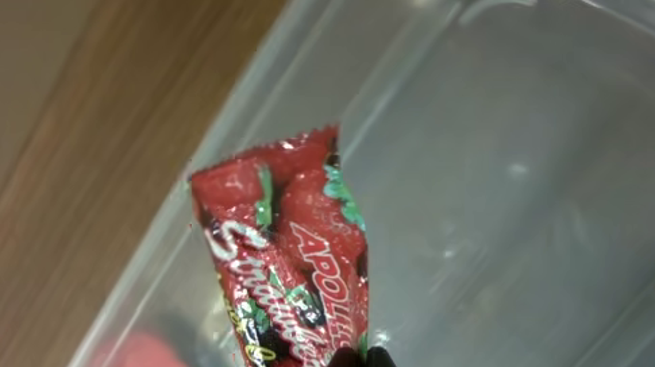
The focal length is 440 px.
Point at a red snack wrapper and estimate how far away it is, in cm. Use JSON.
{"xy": [286, 289], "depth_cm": 10.2}
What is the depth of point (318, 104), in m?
0.271
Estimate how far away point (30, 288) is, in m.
0.367
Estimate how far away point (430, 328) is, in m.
0.241
